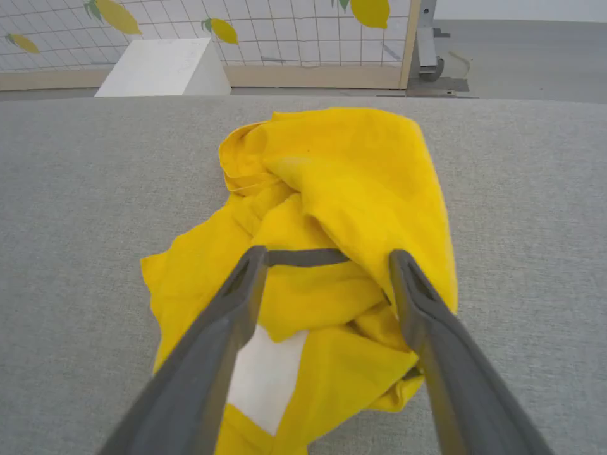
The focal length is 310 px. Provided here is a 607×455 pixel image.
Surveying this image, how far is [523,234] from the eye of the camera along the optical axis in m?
0.191

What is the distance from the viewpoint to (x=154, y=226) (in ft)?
0.737

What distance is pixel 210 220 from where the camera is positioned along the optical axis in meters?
0.201

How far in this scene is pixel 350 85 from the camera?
0.778m

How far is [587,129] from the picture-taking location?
23.4cm

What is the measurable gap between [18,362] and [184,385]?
0.671 feet

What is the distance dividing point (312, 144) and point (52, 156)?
0.821 ft

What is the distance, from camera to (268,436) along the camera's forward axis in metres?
0.121

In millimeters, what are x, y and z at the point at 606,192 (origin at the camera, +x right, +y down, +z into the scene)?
(210, -24, 201)

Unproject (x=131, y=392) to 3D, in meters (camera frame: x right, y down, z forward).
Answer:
(-0.095, 0.091, 0.174)

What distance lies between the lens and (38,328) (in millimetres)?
198

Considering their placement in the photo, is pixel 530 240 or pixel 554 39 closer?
pixel 530 240

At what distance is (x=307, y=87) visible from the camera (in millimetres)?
805

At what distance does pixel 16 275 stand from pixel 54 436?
11.5 cm

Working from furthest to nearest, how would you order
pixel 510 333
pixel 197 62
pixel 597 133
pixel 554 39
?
pixel 554 39 > pixel 197 62 > pixel 597 133 > pixel 510 333

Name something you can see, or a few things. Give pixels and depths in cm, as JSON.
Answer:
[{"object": "garment", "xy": [353, 177], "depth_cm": 15.0}]

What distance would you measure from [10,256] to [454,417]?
29.7 cm

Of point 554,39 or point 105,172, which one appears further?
point 554,39
